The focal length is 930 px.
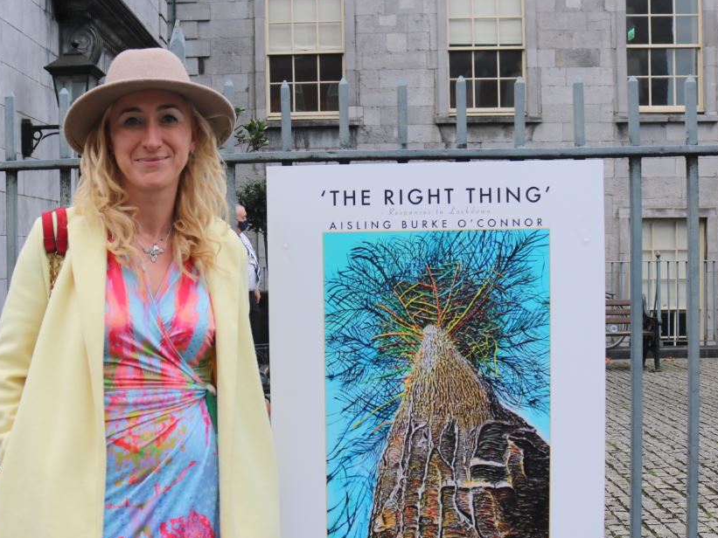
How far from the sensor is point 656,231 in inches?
631

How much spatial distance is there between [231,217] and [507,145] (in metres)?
13.9

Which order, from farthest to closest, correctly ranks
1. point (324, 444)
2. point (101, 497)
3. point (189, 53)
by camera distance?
point (189, 53), point (324, 444), point (101, 497)

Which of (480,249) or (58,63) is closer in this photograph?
(480,249)

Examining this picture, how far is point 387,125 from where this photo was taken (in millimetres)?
16036

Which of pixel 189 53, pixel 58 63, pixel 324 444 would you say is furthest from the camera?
pixel 189 53

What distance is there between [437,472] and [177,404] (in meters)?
0.96

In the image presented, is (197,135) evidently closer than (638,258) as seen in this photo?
Yes

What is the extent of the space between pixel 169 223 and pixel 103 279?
0.87ft

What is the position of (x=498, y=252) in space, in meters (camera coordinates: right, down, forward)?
(0.40, -0.05, 2.77)

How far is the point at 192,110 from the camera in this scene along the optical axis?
91.1 inches

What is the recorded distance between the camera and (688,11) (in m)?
16.4

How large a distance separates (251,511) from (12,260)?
3.69ft

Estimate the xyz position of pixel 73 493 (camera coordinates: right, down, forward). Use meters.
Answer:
(-0.64, 0.50, 2.02)

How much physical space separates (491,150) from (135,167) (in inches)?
43.7

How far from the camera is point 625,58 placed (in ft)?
53.0

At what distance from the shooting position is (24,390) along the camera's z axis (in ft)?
6.80

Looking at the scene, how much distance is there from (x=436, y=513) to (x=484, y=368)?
1.48 feet

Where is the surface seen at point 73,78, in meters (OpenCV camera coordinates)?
(-2.39, -1.61, 7.67)

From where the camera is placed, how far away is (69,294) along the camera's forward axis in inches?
83.3

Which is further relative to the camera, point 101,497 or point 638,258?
point 638,258

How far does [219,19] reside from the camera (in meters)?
16.0

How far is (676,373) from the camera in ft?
45.8
